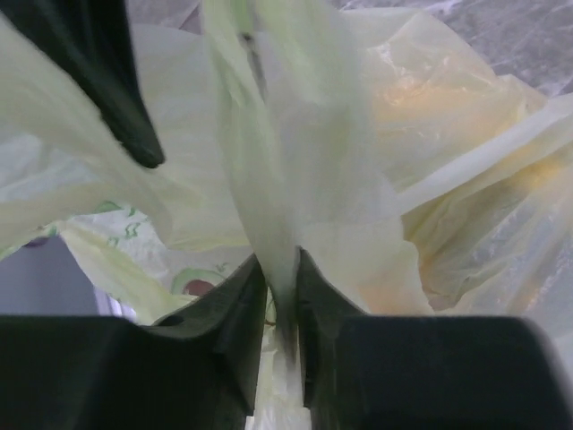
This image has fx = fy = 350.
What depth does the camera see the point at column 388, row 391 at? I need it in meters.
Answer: It's roughly 0.030 meters from the lens.
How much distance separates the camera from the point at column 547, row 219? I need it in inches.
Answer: About 8.1 inches.
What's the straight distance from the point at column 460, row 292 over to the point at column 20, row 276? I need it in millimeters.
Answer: Around 720 millimeters, point to point.
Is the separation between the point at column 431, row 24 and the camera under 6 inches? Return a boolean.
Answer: False
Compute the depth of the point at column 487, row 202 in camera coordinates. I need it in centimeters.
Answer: It's 22.1 centimeters away.
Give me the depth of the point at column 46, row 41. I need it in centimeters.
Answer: It's roughly 9.6 centimeters from the lens.
